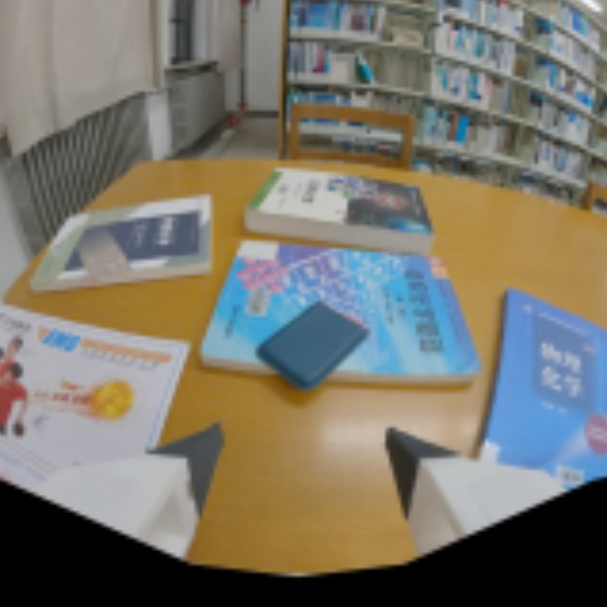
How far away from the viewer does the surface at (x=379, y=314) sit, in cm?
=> 33.0 cm
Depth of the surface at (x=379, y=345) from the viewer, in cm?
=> 30.3 cm
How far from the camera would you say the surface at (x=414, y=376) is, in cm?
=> 28.0 cm
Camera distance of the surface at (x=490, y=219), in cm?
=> 54.6 cm
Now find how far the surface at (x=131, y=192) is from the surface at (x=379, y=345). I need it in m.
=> 0.541 m
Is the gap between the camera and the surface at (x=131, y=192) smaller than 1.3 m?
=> Yes
